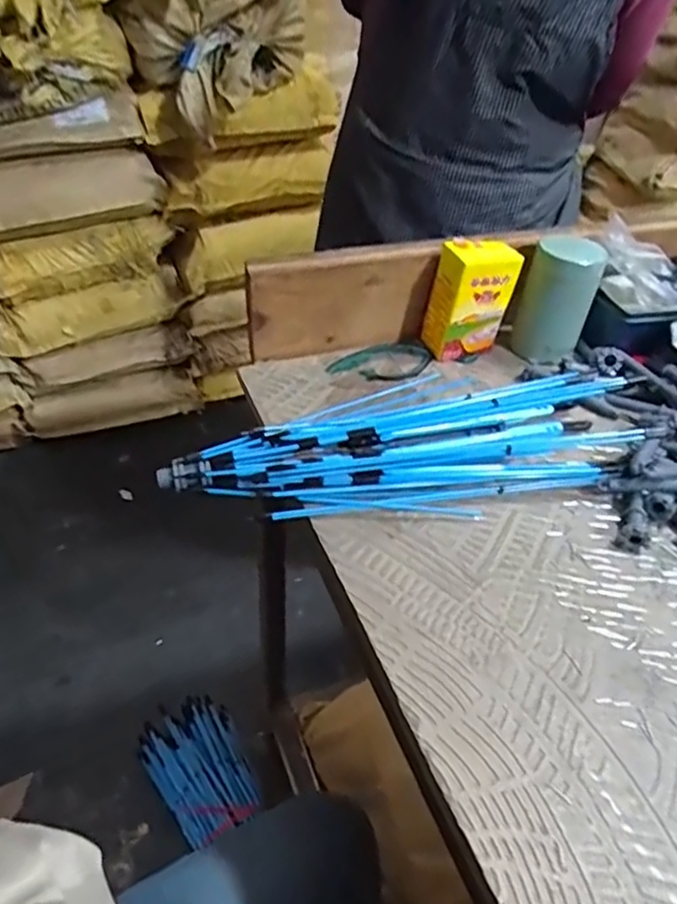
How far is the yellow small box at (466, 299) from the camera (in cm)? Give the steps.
Edge pixels: (487, 239), (455, 360)
Physical span ≈ 12.0 cm
Span in the image = √((487 - 455)² + (360 - 239)²) = 125 px
Focal length ≈ 640 px
Depth = focal length × physical span / span in the image = 640 × 12.0 / 125 = 61.4 cm
